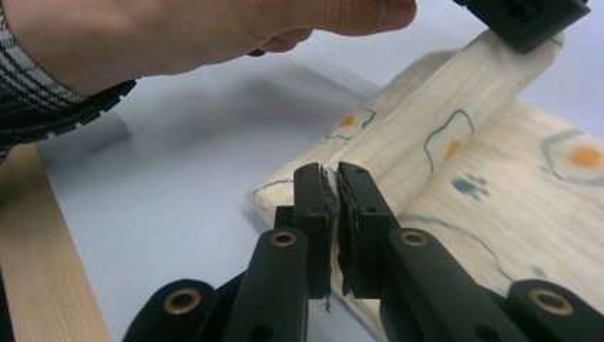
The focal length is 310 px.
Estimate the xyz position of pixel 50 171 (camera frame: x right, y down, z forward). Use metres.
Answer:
(-0.169, 0.001, 0.207)

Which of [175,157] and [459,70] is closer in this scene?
[459,70]

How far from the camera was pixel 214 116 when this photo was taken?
215mm

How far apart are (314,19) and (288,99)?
89 mm

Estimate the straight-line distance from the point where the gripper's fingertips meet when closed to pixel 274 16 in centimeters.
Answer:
7.3

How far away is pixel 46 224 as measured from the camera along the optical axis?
18.4 centimetres

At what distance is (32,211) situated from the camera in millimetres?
190

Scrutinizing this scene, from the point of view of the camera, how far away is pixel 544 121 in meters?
0.167

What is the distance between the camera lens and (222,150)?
19.6 centimetres

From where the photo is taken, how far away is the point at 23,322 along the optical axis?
15.2 centimetres

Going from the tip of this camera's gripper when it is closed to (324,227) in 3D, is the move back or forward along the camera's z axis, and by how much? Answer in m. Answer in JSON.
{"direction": "back", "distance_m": 0.035}

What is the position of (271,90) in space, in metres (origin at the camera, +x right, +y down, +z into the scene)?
(-0.021, -0.057, 0.220)

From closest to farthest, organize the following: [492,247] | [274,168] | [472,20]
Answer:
[492,247] → [274,168] → [472,20]

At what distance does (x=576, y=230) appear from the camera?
0.443 feet

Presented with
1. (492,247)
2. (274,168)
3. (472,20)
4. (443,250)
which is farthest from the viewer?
(472,20)

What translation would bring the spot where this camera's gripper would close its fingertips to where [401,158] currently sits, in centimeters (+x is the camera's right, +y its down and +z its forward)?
(3.2, -1.1, 1.4)

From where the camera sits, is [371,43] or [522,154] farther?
[371,43]

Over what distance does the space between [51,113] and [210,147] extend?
0.082m

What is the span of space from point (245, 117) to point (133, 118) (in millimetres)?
87

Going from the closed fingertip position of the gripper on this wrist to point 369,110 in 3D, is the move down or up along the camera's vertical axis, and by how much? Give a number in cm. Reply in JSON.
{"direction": "up", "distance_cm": 4.2}

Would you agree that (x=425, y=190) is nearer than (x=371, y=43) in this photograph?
Yes

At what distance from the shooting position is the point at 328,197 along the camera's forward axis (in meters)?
0.091

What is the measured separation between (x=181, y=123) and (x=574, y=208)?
0.744 feet

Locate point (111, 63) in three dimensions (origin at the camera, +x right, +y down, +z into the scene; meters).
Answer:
(-0.089, -0.050, 0.144)

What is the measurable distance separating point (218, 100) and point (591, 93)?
0.231 meters

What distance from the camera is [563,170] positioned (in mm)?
151

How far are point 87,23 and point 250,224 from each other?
0.380ft
